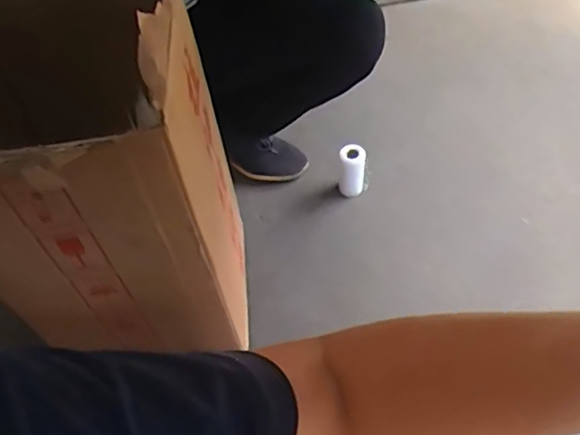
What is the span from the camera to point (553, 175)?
47.77 inches

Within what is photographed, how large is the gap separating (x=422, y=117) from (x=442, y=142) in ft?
0.226

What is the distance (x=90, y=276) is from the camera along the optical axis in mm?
693

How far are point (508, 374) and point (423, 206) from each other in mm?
983

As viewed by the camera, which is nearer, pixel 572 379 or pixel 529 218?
pixel 572 379

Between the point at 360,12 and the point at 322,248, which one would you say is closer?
the point at 360,12

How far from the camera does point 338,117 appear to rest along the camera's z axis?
3.893 ft

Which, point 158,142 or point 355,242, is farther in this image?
point 355,242

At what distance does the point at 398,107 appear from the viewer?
1.224 metres

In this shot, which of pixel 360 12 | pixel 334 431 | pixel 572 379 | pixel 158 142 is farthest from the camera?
pixel 360 12

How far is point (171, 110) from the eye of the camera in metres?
0.564

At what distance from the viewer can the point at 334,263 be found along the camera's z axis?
1.239m

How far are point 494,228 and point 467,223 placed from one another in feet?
0.209

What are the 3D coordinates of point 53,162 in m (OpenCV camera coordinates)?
(-0.211, -0.049, 0.514)

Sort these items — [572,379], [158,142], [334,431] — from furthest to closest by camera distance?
[158,142] → [334,431] → [572,379]

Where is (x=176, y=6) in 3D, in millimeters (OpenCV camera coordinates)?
(-124, -230, 626)

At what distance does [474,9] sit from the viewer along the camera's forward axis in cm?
144.4

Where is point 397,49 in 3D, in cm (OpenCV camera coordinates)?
(24.2, -37.9, 130.3)

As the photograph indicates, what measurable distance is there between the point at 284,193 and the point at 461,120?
1.434 feet

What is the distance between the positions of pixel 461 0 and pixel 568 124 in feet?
1.441

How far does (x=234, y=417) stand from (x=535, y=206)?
114.8cm

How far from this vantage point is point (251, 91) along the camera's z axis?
1039mm

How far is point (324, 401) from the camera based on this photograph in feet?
0.894
